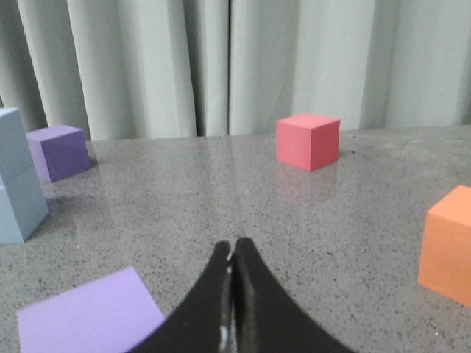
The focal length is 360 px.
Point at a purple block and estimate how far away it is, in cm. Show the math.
Position in the image: (57, 147)
Opposite edges: (53, 126), (65, 176)
Apparent span = sqrt((65 - 53)^2 + (176 - 126)^2) = 51 px
Physical span: about 7.5 cm
Distance = focal length * physical span / apparent span = 360 * 7.5 / 51 = 52.9 cm
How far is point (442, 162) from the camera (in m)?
0.483
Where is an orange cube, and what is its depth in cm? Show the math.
Position in the image: (445, 261)
Opposite edges: (444, 197), (444, 295)
Apparent span = 295 - 197 = 98 px
Physical span: about 6.9 cm
Distance = focal length * physical span / apparent span = 360 * 6.9 / 98 = 25.3 cm
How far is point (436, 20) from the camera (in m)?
0.589
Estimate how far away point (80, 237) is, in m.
0.362
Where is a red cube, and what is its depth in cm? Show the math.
Position in the image: (307, 137)
Opposite edges: (277, 141), (338, 141)
Apparent span = 338 - 277 = 61 px
Physical span: about 8.4 cm
Distance = focal length * physical span / apparent span = 360 * 8.4 / 61 = 49.6 cm
